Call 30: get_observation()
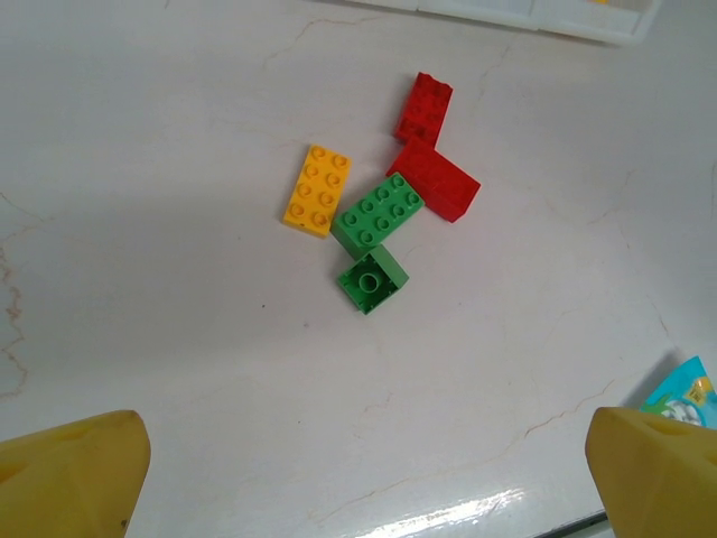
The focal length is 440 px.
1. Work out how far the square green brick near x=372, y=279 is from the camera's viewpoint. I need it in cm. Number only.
29.5
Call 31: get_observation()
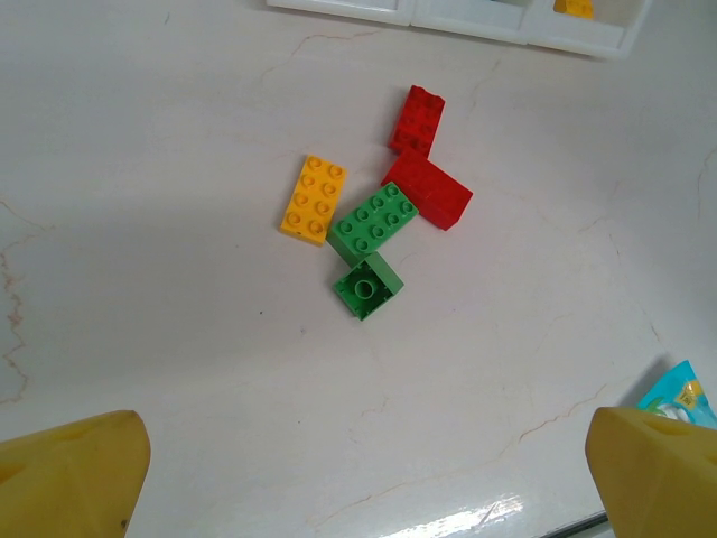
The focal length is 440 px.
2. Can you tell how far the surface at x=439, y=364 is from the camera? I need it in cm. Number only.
31.6
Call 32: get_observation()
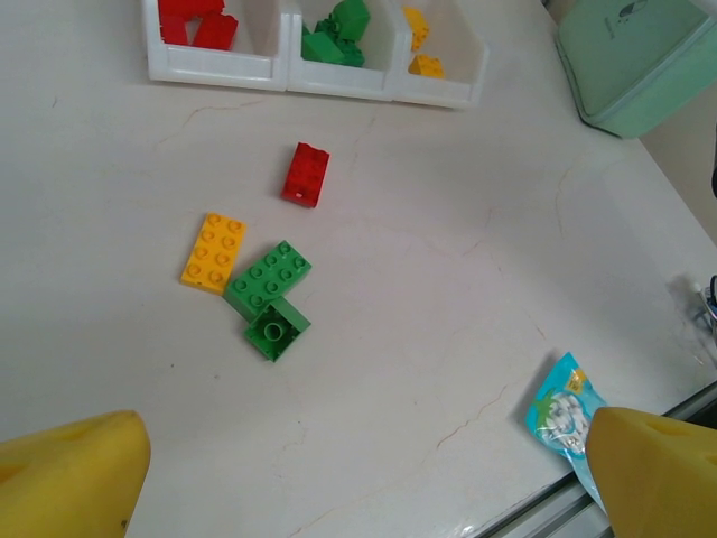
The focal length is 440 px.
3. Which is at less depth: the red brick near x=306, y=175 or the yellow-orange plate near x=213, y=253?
yellow-orange plate
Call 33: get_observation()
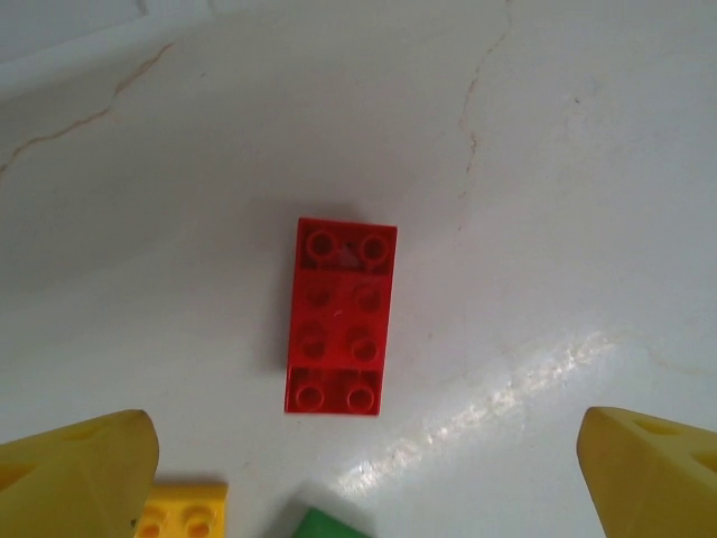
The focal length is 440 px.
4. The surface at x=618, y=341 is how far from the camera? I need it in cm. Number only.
17.8
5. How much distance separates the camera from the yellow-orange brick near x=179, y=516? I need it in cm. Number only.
15.0
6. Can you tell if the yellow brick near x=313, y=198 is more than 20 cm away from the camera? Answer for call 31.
yes
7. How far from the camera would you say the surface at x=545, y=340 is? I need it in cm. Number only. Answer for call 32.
43.7
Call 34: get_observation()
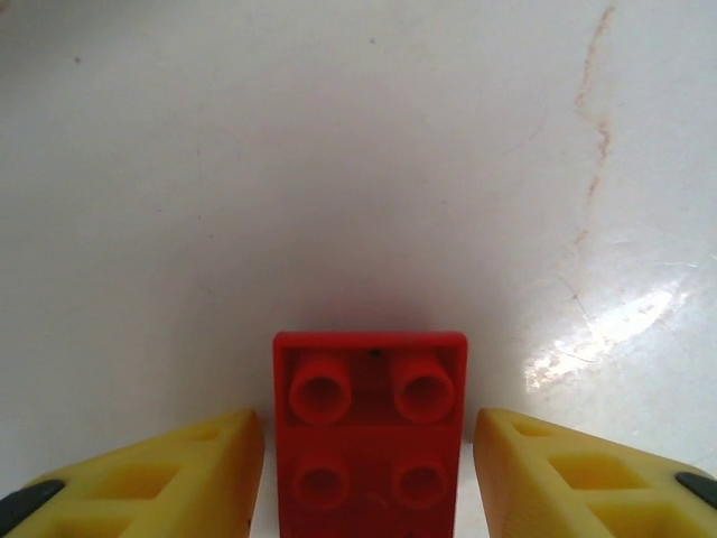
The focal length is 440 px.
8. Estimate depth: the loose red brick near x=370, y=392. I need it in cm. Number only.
7.8
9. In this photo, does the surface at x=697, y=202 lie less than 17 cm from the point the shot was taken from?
yes
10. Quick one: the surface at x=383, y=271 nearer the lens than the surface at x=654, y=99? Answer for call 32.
yes
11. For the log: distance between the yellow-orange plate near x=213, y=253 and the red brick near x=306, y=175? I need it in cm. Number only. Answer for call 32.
11.2
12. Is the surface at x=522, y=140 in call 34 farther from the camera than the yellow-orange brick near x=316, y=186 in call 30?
no
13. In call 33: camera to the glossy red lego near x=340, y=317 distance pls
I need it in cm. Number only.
14.2
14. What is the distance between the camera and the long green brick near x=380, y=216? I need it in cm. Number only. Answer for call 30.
30.4
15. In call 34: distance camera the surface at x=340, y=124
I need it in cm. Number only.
8.1
